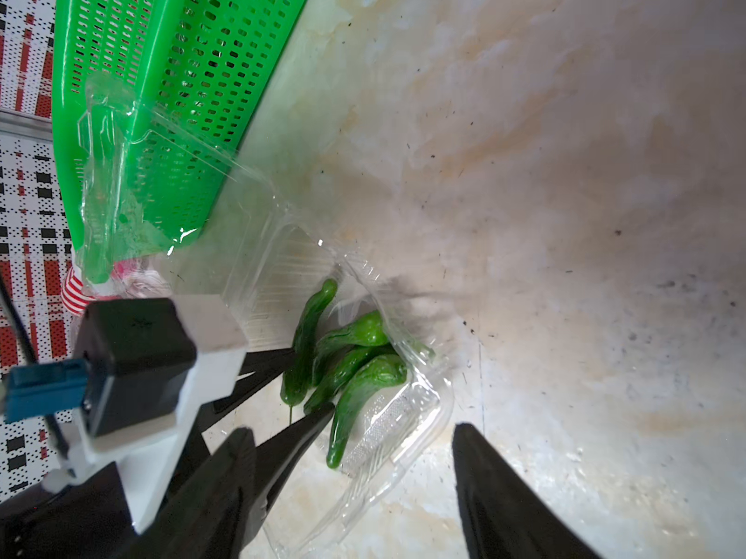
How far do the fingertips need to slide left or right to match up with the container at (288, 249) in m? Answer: Left by 0.051m
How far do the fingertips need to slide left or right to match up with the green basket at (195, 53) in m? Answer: Left by 0.102m
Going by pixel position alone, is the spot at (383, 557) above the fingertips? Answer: No
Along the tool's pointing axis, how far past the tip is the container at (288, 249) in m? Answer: 0.183m
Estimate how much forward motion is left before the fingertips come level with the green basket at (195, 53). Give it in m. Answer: 0.180m
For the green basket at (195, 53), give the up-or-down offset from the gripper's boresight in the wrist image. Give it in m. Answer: Up by 0.118m
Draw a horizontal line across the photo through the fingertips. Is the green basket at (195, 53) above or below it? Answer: Above
